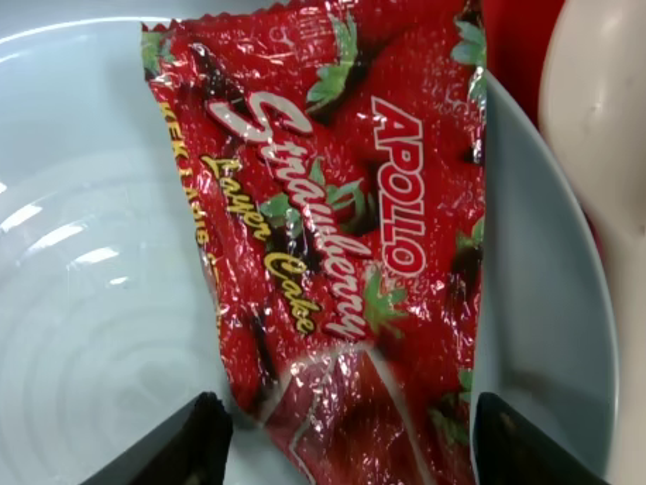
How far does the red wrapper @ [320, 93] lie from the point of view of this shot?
About 7.8 centimetres
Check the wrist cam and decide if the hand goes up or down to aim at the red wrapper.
Up
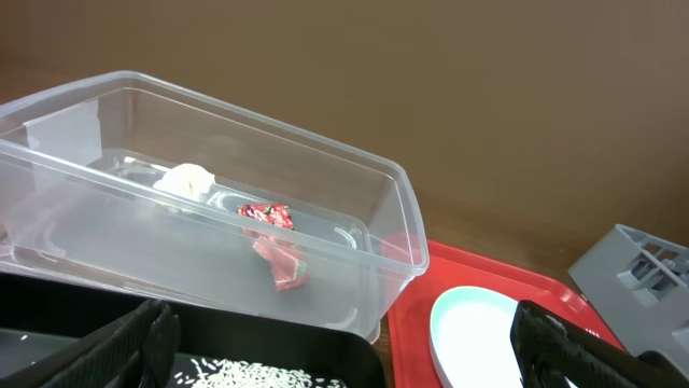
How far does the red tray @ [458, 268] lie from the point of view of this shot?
About 44.7 centimetres
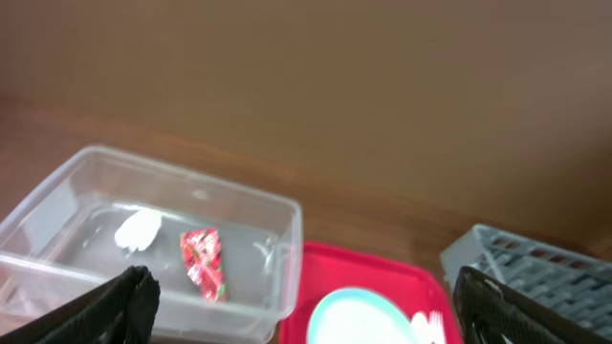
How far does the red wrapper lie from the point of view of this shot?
About 47.2 centimetres
